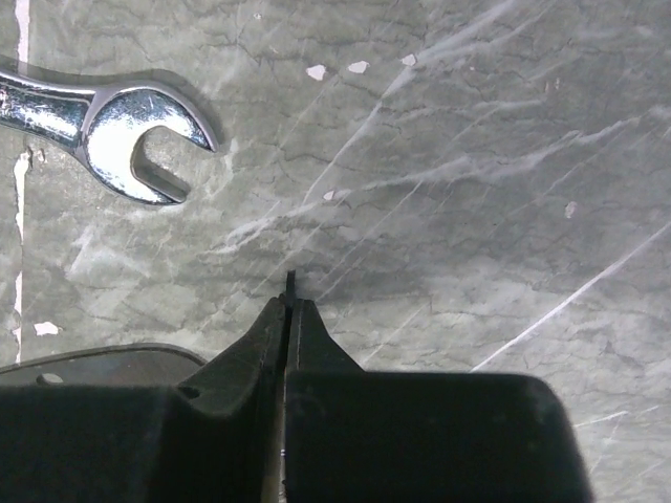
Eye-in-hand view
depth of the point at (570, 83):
12.8 centimetres
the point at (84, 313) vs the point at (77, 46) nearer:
the point at (77, 46)
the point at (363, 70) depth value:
11.8 centimetres
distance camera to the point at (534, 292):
16.8 centimetres
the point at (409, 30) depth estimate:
11.4 centimetres
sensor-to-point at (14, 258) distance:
13.2 centimetres
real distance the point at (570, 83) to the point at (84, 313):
16.4 centimetres
